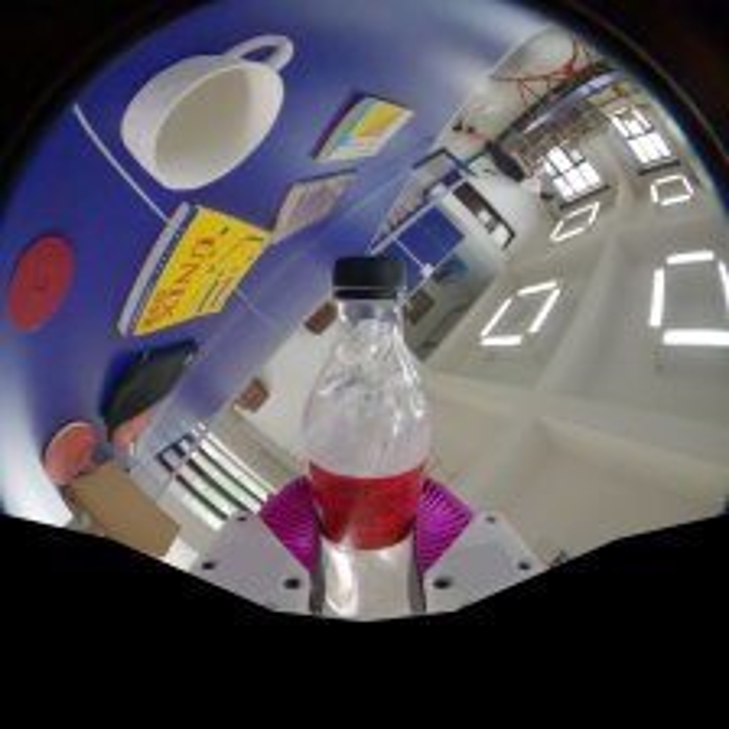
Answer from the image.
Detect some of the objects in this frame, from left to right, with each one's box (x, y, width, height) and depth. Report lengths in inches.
- table tennis paddle: [101, 342, 98, 107]; 15.3 in
- yellow book: [117, 202, 153, 133]; 12.2 in
- yellow book: [316, 98, 97, 65]; 13.6 in

